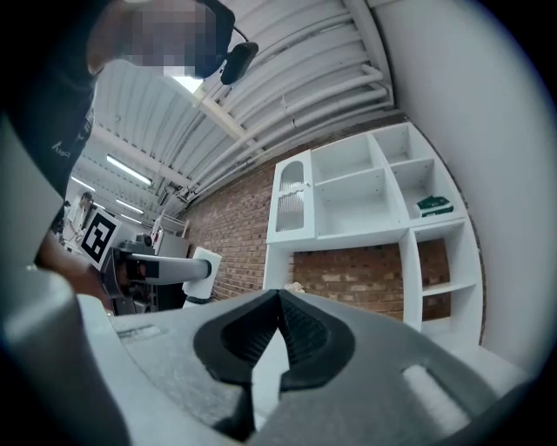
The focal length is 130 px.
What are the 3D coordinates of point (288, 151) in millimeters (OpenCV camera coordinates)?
(127, -964, 1673)

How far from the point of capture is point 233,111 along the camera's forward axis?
4.931 feet

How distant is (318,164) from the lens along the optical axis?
3.300 ft

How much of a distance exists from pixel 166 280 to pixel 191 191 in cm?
321.1

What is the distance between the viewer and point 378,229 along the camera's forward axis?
19.29 inches

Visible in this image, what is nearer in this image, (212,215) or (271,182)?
(271,182)

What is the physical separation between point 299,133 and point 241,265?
1.655m

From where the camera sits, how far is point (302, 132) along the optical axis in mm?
1384

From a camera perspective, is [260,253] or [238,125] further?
[238,125]

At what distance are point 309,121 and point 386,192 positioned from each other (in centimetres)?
113.3

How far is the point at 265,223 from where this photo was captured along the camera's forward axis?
1.373m

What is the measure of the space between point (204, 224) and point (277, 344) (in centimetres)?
231.1

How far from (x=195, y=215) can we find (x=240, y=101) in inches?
98.58

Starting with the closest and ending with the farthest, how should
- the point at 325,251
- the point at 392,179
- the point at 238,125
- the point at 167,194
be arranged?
the point at 392,179, the point at 325,251, the point at 238,125, the point at 167,194

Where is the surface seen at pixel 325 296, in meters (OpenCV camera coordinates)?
(0.304, 0.497, 0.782)

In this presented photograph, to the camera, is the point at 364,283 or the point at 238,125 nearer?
the point at 364,283

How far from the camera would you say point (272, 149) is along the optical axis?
5.341 feet

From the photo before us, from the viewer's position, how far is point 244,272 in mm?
1285

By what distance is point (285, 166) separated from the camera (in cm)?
98.7

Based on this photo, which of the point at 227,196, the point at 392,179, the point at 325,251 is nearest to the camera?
the point at 392,179

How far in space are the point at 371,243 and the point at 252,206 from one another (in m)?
1.324

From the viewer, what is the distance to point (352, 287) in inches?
28.24

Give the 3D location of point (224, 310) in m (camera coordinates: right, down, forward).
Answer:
(-0.033, 0.052, 0.066)
